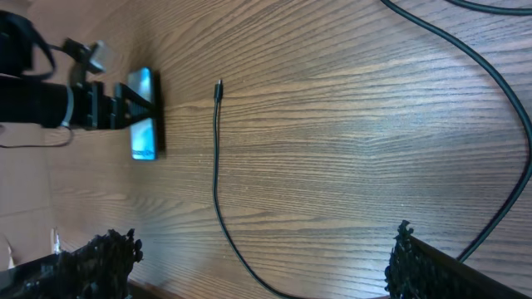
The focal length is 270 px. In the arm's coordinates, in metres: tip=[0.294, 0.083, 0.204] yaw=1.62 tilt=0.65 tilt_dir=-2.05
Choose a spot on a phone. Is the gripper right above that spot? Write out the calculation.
Phone: at (141, 77)
Where the gripper would land: (382, 161)
Gap right in the image ≈ -0.378 m
Gap up in the image ≈ 0.110 m
Image right, in the arm's axes = (cos(yaw), sin(yaw)) = (cos(1.62), sin(1.62)) = (-0.049, 0.999)
Image up, in the arm's axes = (-sin(yaw), cos(yaw)) = (-0.999, -0.049)
Move = gap right × image right + gap up × image up = -0.378 × (-0.049, 0.999) + 0.110 × (-0.999, -0.049) = (-0.091, -0.383) m
Target = tip + move = (0.294, 0.083) + (-0.091, -0.383) = (0.203, -0.300) m
Length of the move = √((-0.091)² + (-0.383)²) = 0.394 m
Lined up (within 0.02 m)? 0.394 ≥ 0.02, so no
